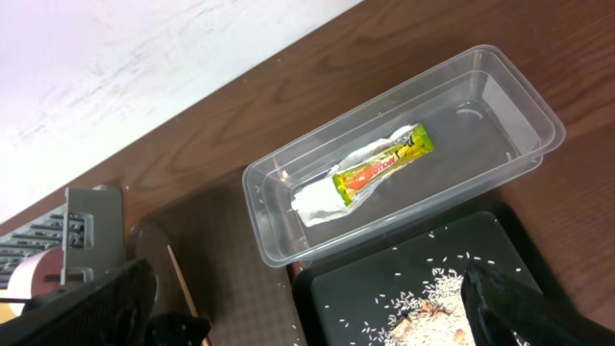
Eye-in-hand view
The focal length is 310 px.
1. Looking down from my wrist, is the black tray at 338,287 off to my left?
no
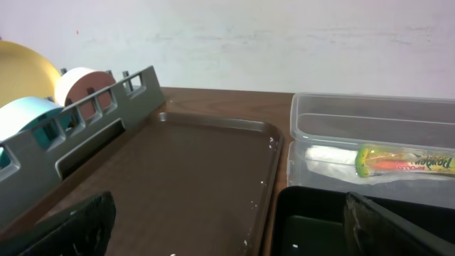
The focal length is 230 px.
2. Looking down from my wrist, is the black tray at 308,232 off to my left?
no
